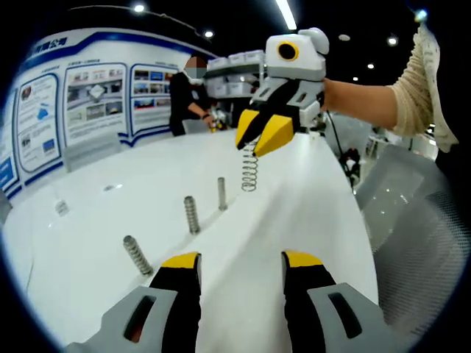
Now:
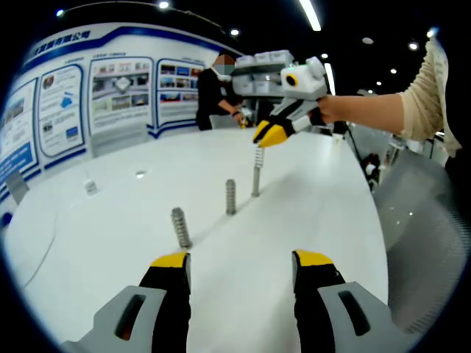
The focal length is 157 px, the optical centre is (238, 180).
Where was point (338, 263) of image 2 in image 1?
hidden
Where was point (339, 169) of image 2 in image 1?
[317, 168]
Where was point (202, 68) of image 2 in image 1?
[176, 72]
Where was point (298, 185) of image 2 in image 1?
[271, 191]
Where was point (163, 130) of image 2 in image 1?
[137, 138]
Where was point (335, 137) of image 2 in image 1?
[311, 135]
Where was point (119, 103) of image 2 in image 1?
[93, 112]
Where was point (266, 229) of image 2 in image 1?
[234, 247]
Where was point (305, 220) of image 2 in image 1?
[280, 233]
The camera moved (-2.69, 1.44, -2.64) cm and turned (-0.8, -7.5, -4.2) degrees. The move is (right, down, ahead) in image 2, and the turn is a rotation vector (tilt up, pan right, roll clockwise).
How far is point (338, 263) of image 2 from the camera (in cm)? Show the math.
In image 1: hidden, so can't triangulate
Depth by eye ≈ 14.5 cm
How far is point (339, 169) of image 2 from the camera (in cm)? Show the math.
In image 1: (317, 168)
Lens distortion: too large to triangulate
Depth by eye ≈ 45.2 cm
